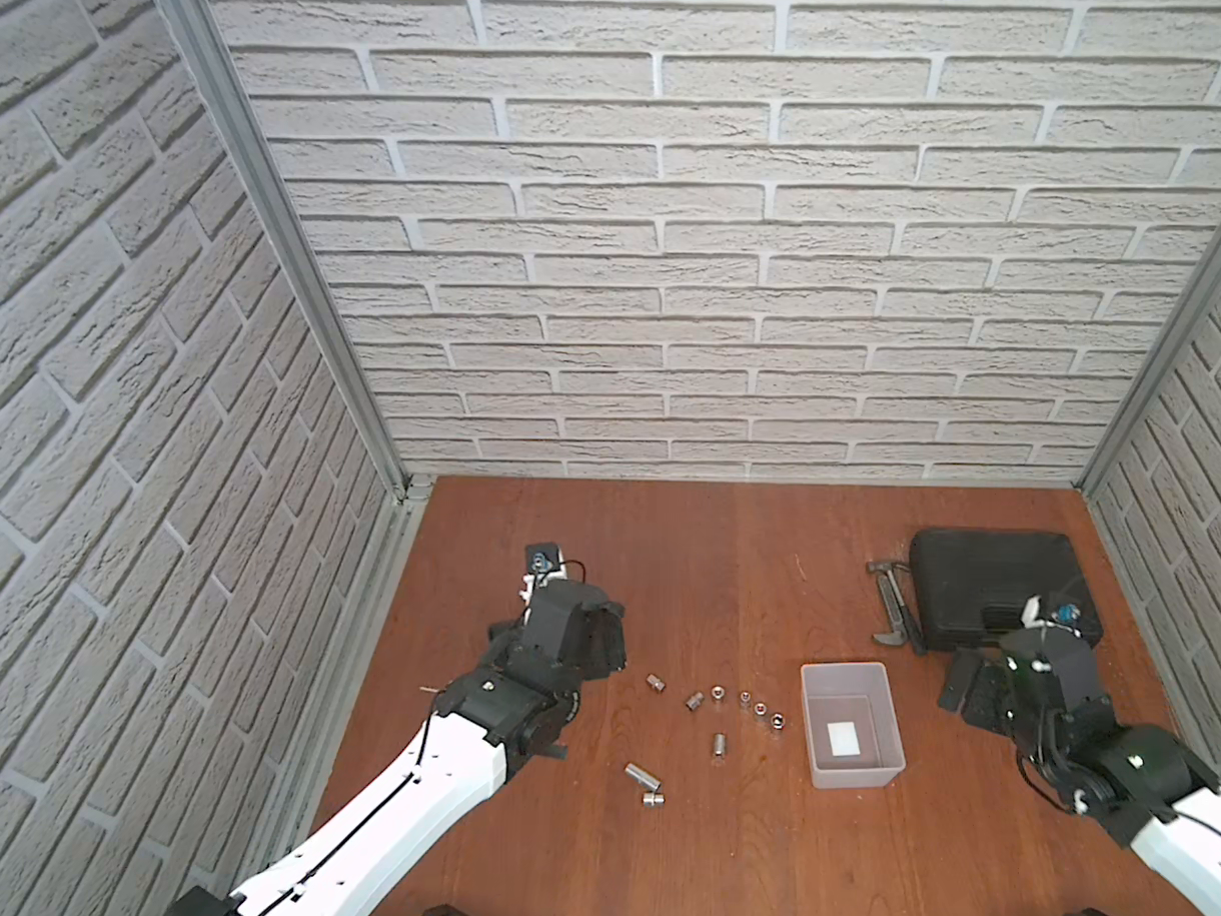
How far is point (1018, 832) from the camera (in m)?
0.873
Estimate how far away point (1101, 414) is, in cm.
115.7
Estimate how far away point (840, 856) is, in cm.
85.1
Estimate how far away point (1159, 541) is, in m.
1.090
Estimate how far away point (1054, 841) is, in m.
0.864
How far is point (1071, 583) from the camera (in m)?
1.033
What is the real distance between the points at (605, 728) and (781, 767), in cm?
23.3
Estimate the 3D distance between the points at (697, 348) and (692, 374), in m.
0.047
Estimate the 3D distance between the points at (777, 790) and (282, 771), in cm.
65.0
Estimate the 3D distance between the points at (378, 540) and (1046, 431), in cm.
111.6
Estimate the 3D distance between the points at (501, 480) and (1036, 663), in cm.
94.1
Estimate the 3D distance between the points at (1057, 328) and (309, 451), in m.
1.072
